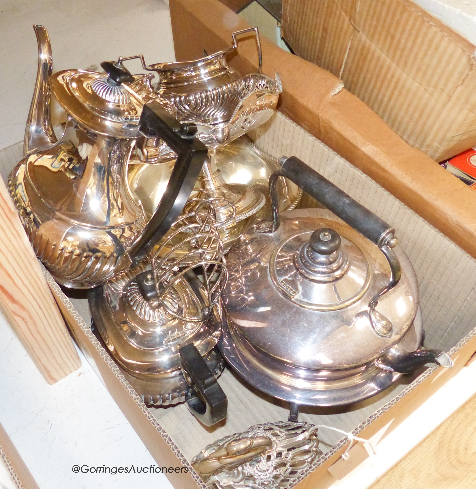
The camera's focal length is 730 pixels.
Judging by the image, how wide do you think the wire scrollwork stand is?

7.2 cm

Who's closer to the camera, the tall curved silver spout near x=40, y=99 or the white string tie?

The white string tie

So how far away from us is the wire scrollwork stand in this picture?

74.6 cm

